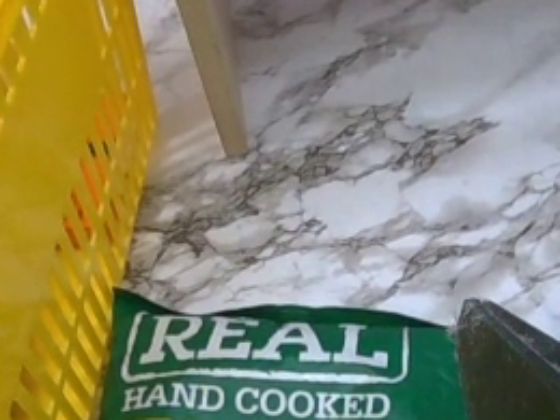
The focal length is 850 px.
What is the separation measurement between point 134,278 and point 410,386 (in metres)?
0.183

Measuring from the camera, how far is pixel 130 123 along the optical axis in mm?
473

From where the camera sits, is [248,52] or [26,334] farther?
[248,52]

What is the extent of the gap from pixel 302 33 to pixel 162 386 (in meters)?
0.288

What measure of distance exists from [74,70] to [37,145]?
5.2 centimetres

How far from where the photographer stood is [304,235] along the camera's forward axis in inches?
18.93

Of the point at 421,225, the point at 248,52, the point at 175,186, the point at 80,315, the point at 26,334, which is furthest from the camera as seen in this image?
the point at 248,52

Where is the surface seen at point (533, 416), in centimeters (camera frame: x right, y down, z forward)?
(3.4, 2.8, 11.3)

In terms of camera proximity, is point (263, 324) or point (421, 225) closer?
point (263, 324)

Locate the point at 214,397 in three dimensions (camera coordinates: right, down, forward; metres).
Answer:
(-0.030, 0.085, 0.380)

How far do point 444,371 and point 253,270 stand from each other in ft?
0.443

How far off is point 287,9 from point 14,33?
316mm

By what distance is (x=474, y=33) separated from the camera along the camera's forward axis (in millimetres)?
554

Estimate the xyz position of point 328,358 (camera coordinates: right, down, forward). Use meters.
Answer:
(0.022, 0.067, 0.383)

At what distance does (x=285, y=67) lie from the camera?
562 mm

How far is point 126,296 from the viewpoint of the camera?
0.441m

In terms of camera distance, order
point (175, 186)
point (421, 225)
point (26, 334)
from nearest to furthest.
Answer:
point (26, 334), point (421, 225), point (175, 186)

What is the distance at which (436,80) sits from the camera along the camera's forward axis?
53.5 centimetres

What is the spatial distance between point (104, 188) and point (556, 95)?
10.83 inches

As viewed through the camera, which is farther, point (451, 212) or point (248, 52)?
point (248, 52)

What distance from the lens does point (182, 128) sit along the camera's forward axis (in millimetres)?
545

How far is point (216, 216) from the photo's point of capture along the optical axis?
0.499 metres

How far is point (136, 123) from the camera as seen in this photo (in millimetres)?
485
